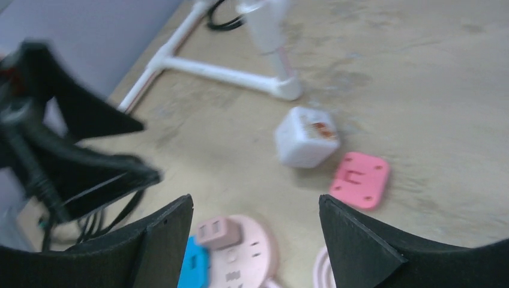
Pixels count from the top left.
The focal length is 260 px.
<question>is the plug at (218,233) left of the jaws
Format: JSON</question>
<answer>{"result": true}</answer>
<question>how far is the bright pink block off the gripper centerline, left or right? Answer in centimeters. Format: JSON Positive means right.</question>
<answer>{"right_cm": 11.9}</answer>
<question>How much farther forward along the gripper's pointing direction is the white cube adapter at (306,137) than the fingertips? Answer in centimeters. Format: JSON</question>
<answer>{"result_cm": 13.0}</answer>
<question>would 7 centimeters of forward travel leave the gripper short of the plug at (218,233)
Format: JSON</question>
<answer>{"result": false}</answer>
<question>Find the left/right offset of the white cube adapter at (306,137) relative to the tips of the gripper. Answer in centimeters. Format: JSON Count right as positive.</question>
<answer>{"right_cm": 5.6}</answer>
